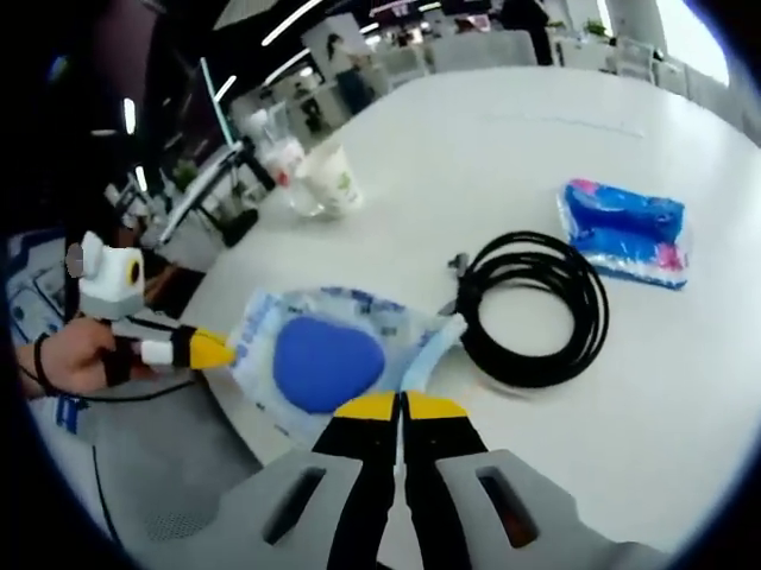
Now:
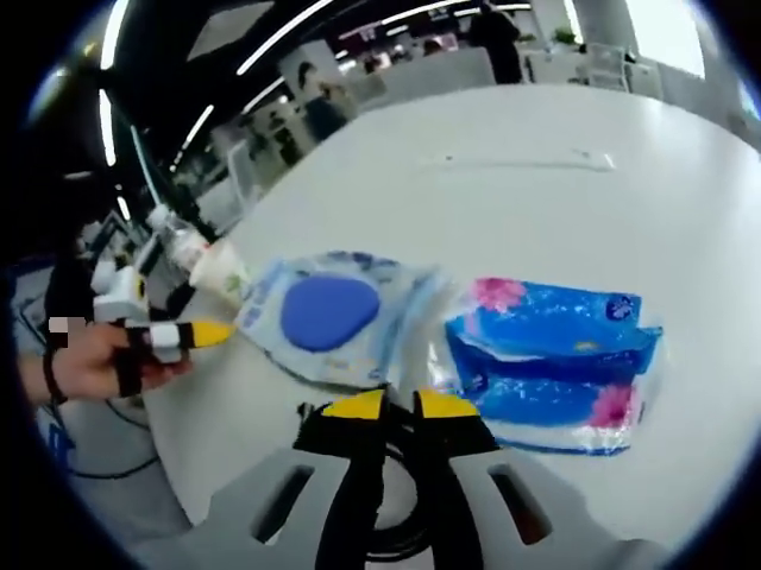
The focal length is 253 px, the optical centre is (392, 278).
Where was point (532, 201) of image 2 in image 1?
[586, 145]
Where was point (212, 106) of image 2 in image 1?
[234, 76]
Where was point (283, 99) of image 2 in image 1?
[307, 71]
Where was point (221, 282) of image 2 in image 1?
[332, 178]
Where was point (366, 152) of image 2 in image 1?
[432, 106]
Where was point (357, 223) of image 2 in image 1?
[450, 149]
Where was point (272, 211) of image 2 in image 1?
[342, 149]
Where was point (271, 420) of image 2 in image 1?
[404, 287]
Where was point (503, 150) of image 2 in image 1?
[556, 112]
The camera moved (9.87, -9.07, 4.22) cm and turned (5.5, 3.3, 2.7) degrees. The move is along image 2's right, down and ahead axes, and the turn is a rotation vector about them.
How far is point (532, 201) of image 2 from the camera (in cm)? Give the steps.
Match in image 1: (586, 145)
Lens distortion: too large to triangulate
Depth by eye ~ 21.5 cm
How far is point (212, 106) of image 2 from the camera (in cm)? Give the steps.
Match in image 1: (234, 76)
Lens distortion: too large to triangulate
Depth by eye ~ 273.2 cm
